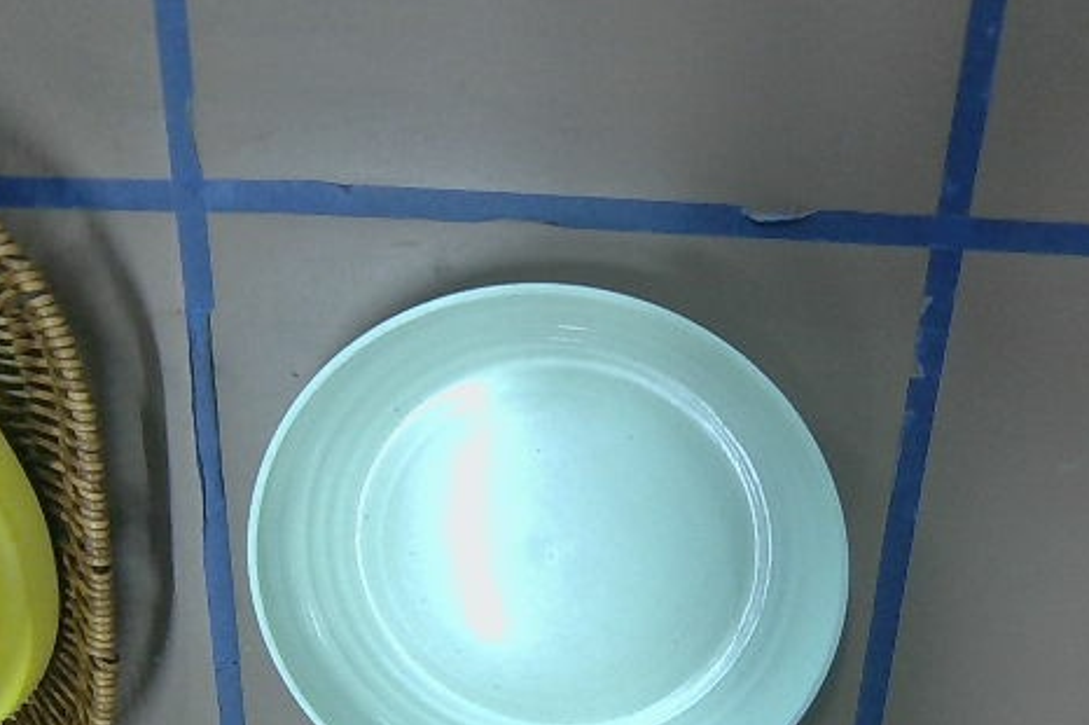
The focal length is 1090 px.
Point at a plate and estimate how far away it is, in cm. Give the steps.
Pixel: (548, 539)
Edges: (248, 558), (844, 558)
Span in pixels = 844 - 248 = 596 px
Real span ~ 19.5 cm
Depth = focal length * real span / span in pixels = 1090 * 19.5 / 596 = 35.7 cm
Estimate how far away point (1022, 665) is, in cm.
38.6
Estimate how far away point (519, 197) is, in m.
0.338
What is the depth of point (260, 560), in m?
0.362
